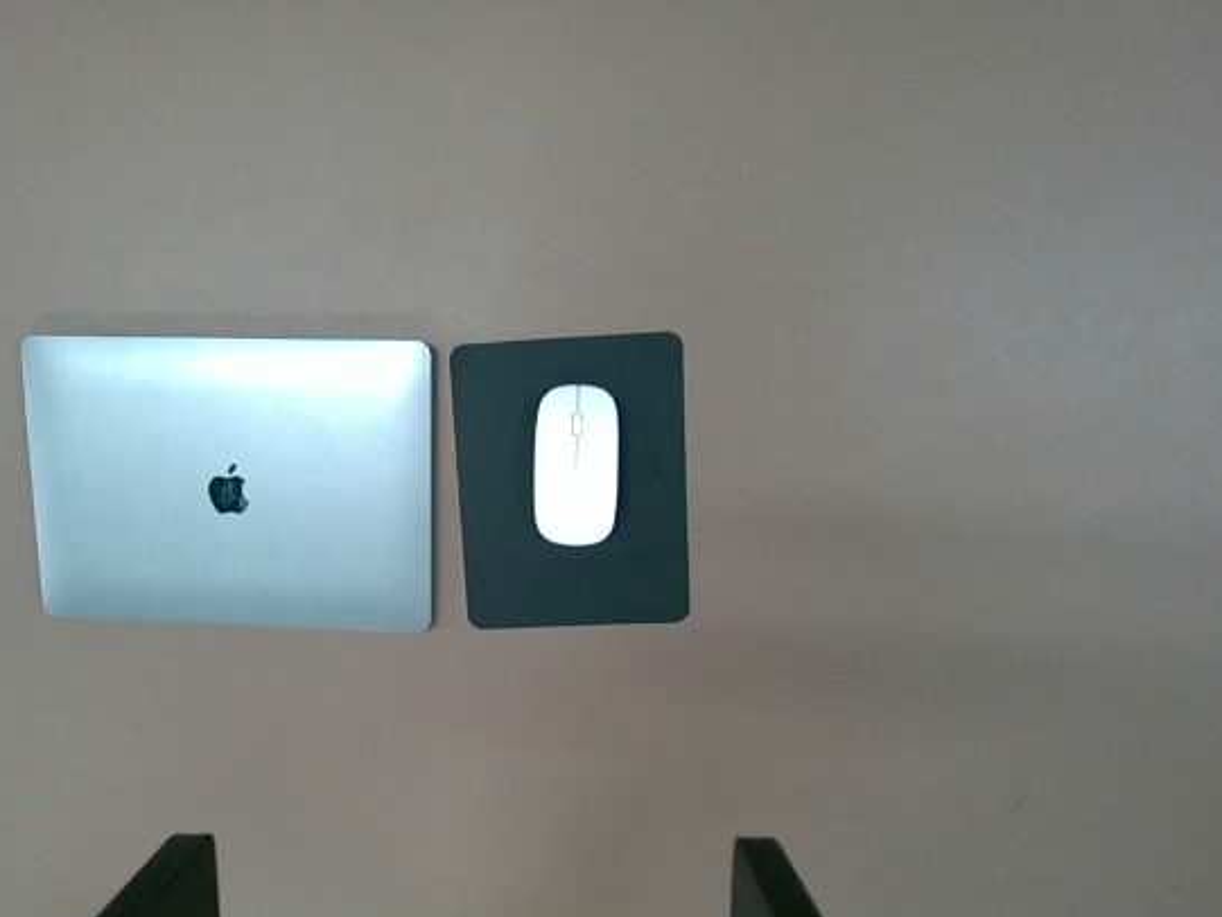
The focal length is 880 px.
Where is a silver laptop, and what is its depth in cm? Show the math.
Pixel: (222, 479)
Edges: (32, 479), (430, 487)
Apparent size = sqrt((430 - 32)^2 + (487 - 479)^2) = 398 px
True size: about 30.3 cm
Distance = focal length * true size / apparent size = 880 * 30.3 / 398 = 67.0 cm
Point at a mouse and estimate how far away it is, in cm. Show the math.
Pixel: (574, 464)
Edges: (575, 385), (575, 545)
Apparent size = 545 - 385 = 160 px
True size: about 11.2 cm
Distance = focal length * true size / apparent size = 880 * 11.2 / 160 = 61.6 cm
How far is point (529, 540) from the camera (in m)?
0.640
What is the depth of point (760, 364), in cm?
60.8
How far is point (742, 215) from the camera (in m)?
0.591
